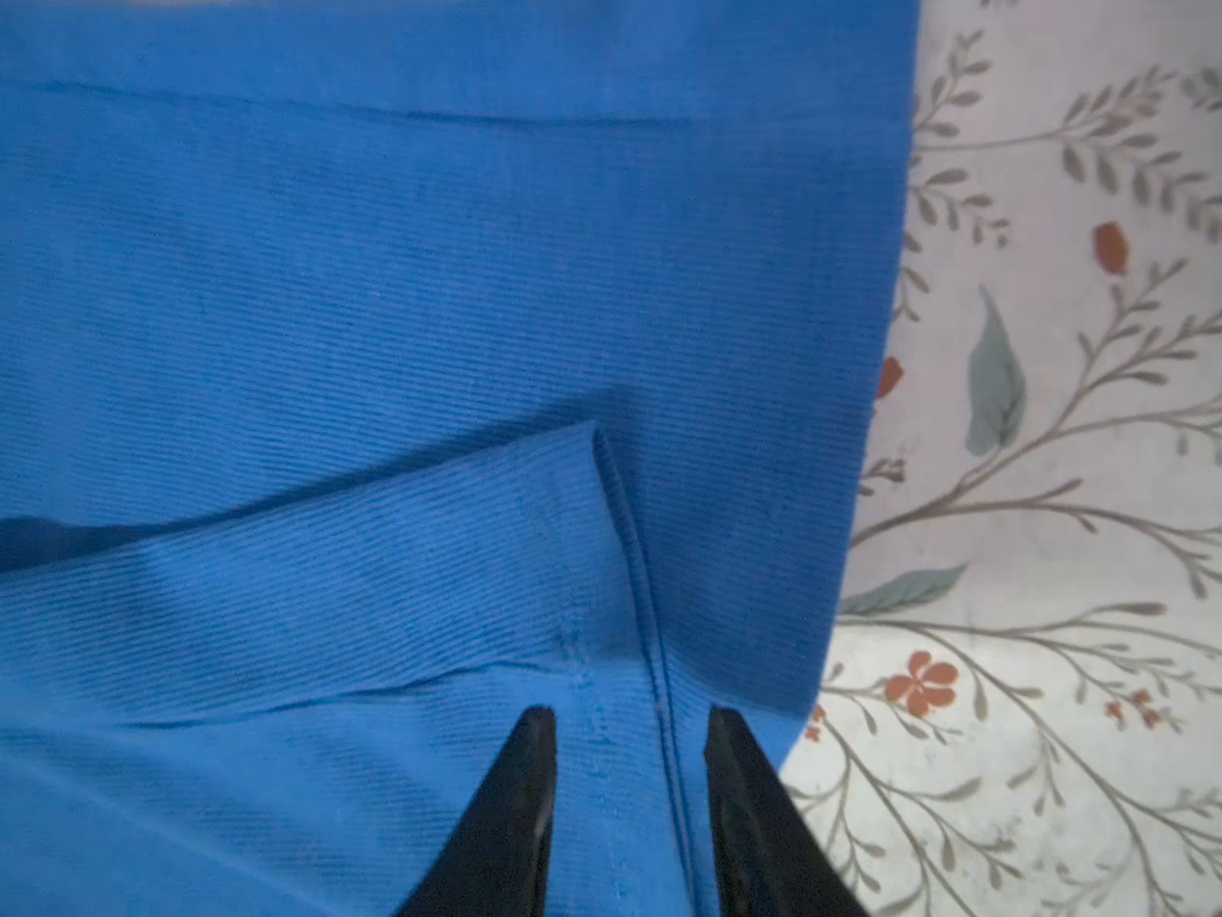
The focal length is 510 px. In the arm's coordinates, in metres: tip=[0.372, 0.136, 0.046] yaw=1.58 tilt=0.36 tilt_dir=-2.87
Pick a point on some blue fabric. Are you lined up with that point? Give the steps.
Blue fabric: pixel (298, 250)
Spot straight below the gripper: (636, 668)
Offset right in the image ≈ -0.069 m
Offset up in the image ≈ 0.087 m
Image right, in the arm's axes = (cos(yaw), sin(yaw)) = (cos(1.58), sin(1.58)) = (-0.009, 1.000)
Image up, in the arm's axes = (-sin(yaw), cos(yaw)) = (-1.000, -0.009)
Move = offset right × image right + offset up × image up = -0.069 × (-0.009, 1.000) + 0.087 × (-1.000, -0.009) = (-0.086, -0.070) m
Goal = tip + move = (0.372, 0.136) + (-0.086, -0.070) = (0.286, 0.066) m
Length of the move = √((-0.086)² + (-0.070)²) = 0.111 m
Lined up (within 0.02 m)? 0.111 ≥ 0.02, so no
